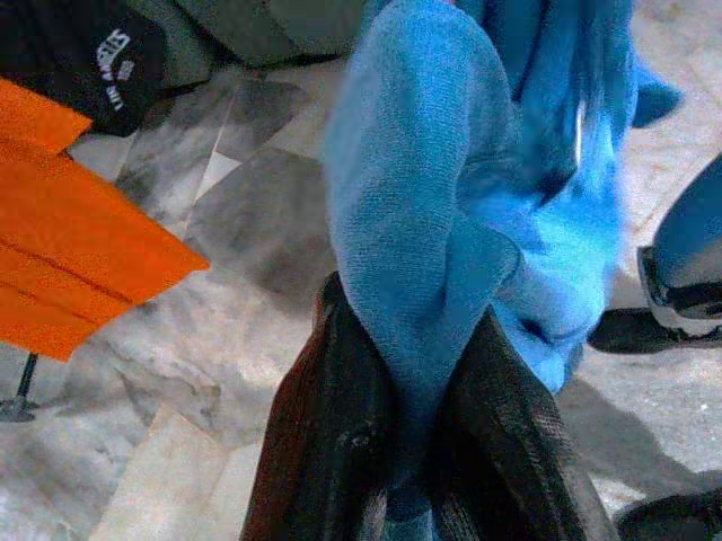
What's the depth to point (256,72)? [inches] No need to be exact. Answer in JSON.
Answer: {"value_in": 44}
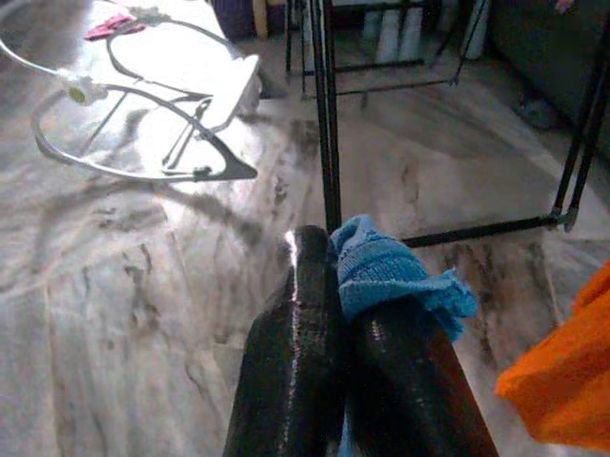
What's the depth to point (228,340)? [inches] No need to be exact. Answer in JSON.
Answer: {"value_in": 30}
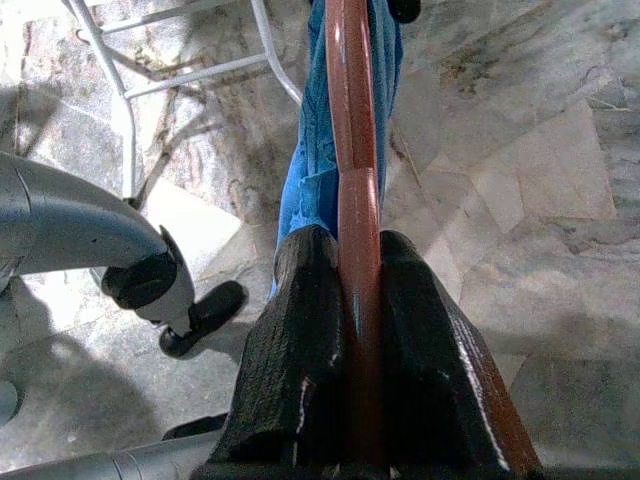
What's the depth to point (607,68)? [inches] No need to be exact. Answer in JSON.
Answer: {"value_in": 40}
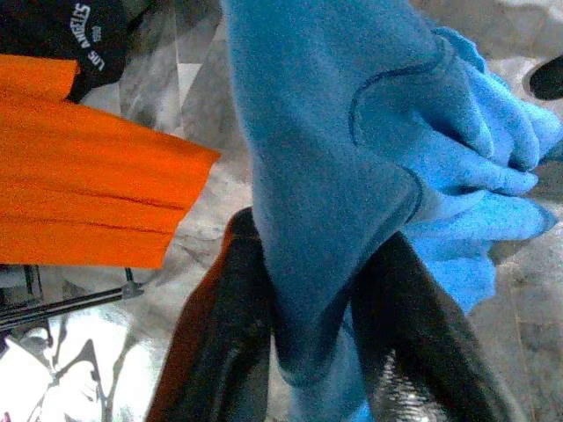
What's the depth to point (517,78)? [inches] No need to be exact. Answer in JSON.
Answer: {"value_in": 24}
